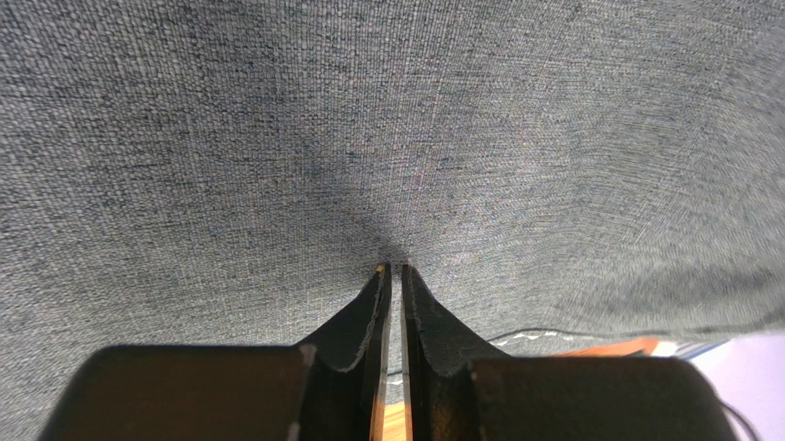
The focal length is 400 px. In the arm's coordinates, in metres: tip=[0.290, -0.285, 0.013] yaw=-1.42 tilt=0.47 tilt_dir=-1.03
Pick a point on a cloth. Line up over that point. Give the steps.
Cloth: at (257, 146)
Going straight down, the gripper lands at: (392, 268)
Offset right in the picture ≈ -0.037 m
Offset up in the picture ≈ 0.060 m
Picture right, in the arm's axes = (cos(yaw), sin(yaw)) = (cos(-1.42), sin(-1.42)) = (0.150, -0.989)
Picture up, in the arm's axes = (-sin(yaw), cos(yaw)) = (0.989, 0.150)
Move = offset right × picture right + offset up × picture up = -0.037 × (0.150, -0.989) + 0.060 × (0.989, 0.150) = (0.054, 0.046) m
New position = tip + move = (0.290, -0.285) + (0.054, 0.046) = (0.344, -0.239) m
Length of the move = √(0.054² + 0.046²) = 0.071 m
Lined up to begin with (within 0.02 m)? 0.071 ≥ 0.02, so no
